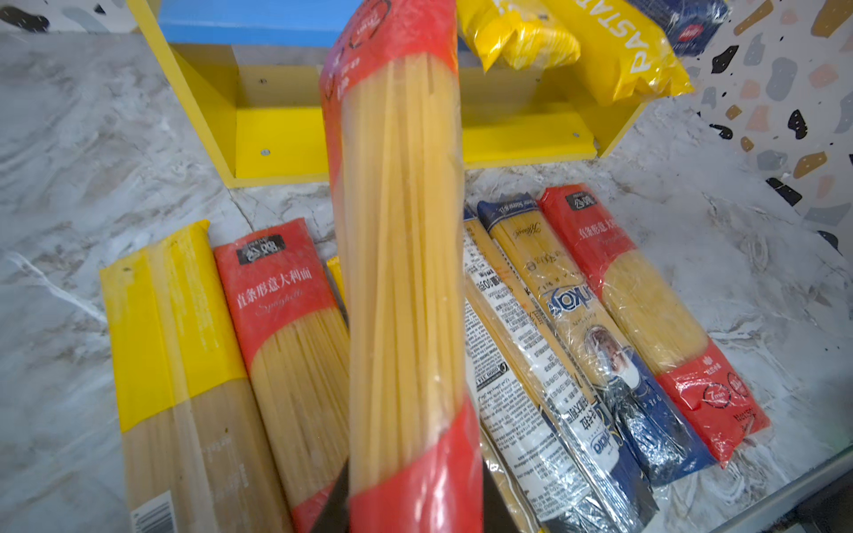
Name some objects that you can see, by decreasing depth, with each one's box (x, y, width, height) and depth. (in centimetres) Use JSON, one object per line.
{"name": "yellow shelf", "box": [128, 0, 517, 187], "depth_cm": 36.0}
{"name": "dark blue package", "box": [627, 0, 102, 56], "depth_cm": 26.5}
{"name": "blue spaghetti package", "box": [478, 195, 237, 291], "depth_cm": 23.3}
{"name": "yellow spaghetti package", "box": [542, 0, 151, 105], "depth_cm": 22.3}
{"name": "yellow spaghetti package", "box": [457, 0, 123, 71], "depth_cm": 21.1}
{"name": "yellow spaghetti package", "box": [480, 426, 64, 107], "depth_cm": 20.3}
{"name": "blue spaghetti package", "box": [462, 210, 195, 323], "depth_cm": 19.7}
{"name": "yellow spaghetti package", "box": [101, 221, 192, 312], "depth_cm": 19.2}

